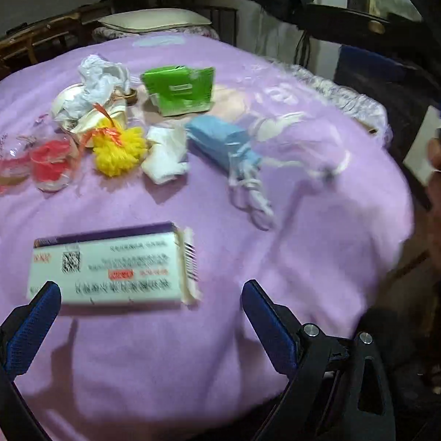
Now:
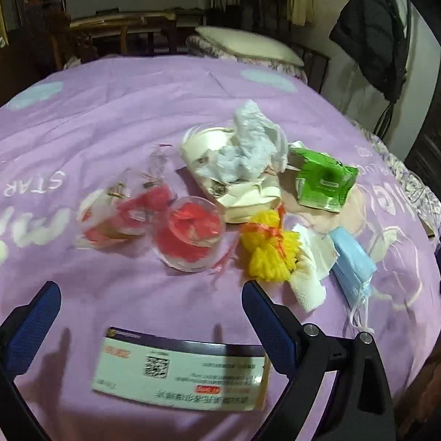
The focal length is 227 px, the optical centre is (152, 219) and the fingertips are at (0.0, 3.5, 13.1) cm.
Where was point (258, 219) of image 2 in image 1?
[96, 128]
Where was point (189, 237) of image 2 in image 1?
[46, 160]
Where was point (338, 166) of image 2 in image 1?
[179, 69]
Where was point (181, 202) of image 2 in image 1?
[43, 142]
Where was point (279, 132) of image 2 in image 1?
[120, 67]
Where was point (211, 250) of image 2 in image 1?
[70, 167]
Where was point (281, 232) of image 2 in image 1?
[117, 129]
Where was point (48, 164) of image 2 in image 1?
out of view
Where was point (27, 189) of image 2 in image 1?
out of view
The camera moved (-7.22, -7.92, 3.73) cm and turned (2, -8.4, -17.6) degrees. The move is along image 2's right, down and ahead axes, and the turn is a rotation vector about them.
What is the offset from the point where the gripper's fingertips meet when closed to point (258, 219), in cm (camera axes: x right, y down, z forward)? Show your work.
Match in image 1: (96, 128)
Lens distortion: too large to triangulate
Estimated depth ~ 14.8 cm
Right of the camera ~ 7.5 cm
Down from the camera ~ 0.0 cm
From the fingertips = (right, down, depth) - fingertips = (7.5, 0.0, 14.8) - (0.0, 3.5, 13.1) = (7.5, -3.5, 1.7) cm
Between the fingers? no
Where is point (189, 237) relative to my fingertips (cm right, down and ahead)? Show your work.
Match in image 1: (46, 160)
Lens distortion: too large to triangulate
Estimated depth ~ 15.2 cm
Right of the camera = (x - centre x) * depth / focal length = (189 - 152) * 15.2 / 227 = 2.5 cm
Down from the camera = (y - centre y) * depth / focal length = (237 - 219) * 15.2 / 227 = 1.2 cm
From the fingertips = (right, down, depth) - fingertips = (2.5, 1.2, 15.2) - (0.0, 3.5, 13.1) = (2.5, -2.3, 2.1) cm
Between the fingers? no
